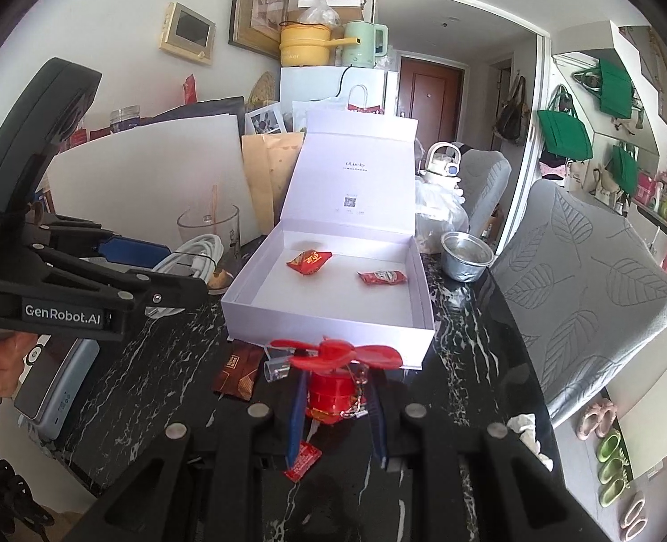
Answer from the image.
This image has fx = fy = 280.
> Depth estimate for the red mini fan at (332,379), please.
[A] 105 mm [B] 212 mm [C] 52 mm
A
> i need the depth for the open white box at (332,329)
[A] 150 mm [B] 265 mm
B
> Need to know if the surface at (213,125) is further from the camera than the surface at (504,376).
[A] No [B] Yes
B
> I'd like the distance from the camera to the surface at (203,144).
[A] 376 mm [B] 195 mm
A
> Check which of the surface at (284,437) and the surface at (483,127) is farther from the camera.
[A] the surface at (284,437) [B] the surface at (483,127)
B
